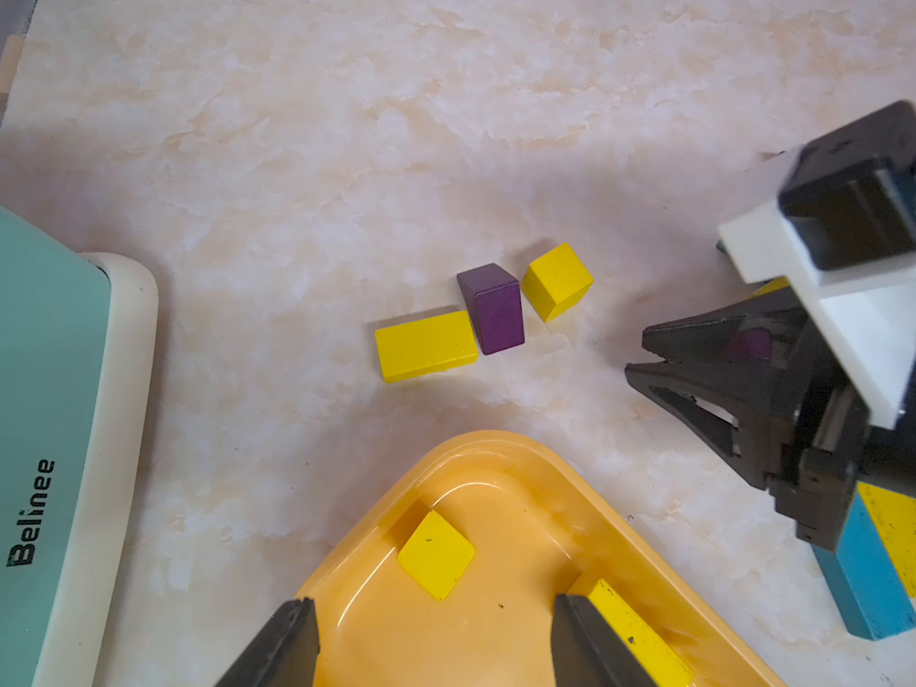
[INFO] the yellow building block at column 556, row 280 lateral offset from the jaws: 8 cm to the right
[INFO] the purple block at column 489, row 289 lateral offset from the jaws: 4 cm to the right
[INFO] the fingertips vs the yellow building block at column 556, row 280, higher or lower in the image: lower
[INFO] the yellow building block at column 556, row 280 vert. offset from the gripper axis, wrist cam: 1 cm up
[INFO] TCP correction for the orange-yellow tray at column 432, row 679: 0 cm to the right; 15 cm down
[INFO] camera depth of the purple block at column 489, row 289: 27 cm
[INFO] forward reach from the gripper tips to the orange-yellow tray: 8 cm
